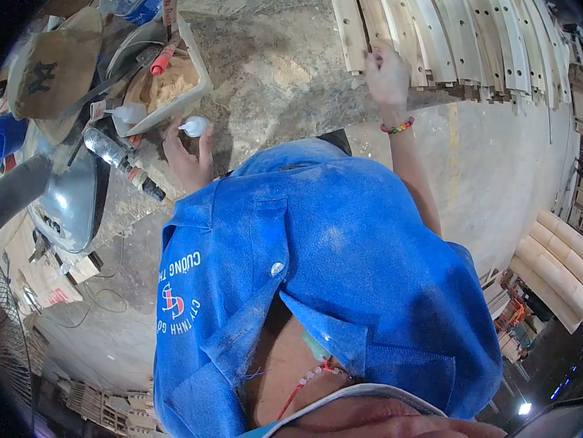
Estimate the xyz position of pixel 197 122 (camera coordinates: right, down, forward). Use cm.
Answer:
(-14.3, -14.4, 29.5)

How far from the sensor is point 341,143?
0.497 metres

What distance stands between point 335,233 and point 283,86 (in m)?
0.303

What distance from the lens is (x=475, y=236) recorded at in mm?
1866

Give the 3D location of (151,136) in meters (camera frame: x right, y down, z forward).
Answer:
(-0.260, -0.152, 0.335)

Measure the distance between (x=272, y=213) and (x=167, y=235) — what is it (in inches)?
4.43

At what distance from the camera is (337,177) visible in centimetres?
17.7

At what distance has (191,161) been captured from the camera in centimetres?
32.2

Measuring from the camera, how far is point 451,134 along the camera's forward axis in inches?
53.08

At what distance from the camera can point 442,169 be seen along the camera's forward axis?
148.7 centimetres

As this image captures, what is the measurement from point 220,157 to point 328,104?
0.215 metres

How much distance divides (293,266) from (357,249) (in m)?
0.047

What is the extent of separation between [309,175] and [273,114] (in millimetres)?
228

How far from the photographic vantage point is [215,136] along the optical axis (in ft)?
1.187

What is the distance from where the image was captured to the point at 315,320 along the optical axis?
127 millimetres

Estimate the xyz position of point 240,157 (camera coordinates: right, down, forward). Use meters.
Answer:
(-0.091, -0.107, 0.379)

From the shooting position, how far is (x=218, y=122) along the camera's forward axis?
1.152 feet
